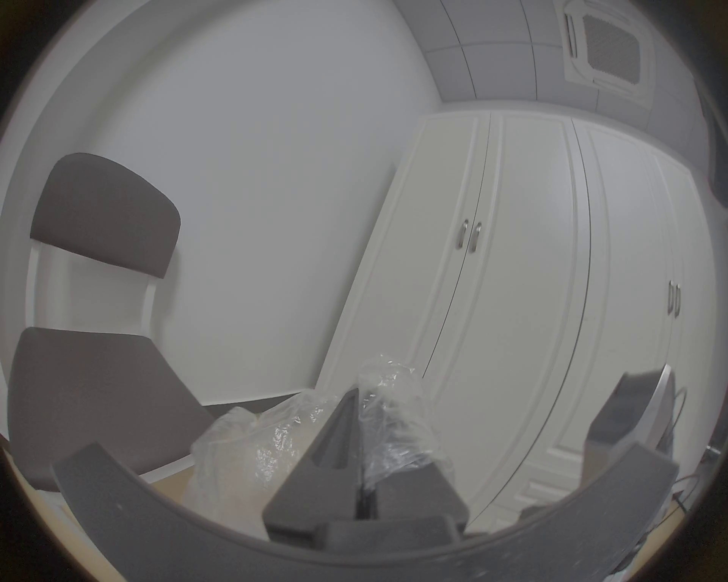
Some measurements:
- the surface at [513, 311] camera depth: 18.9 inches.
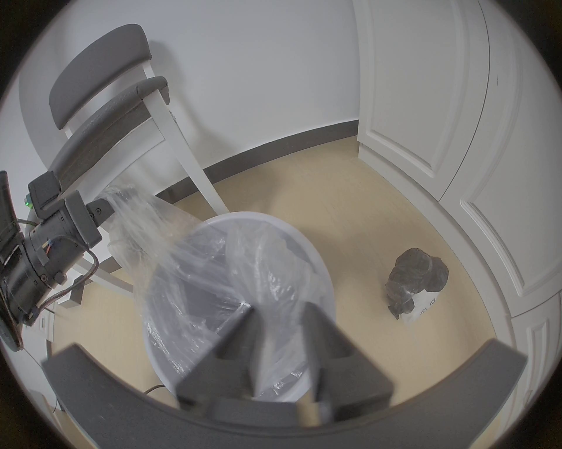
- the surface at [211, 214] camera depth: 22.4 inches.
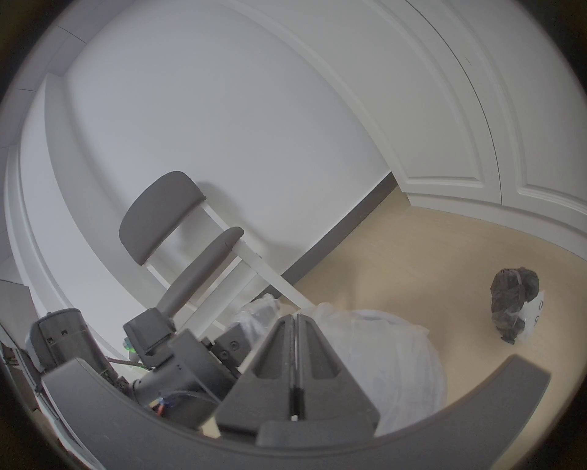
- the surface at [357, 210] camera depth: 31.0 inches.
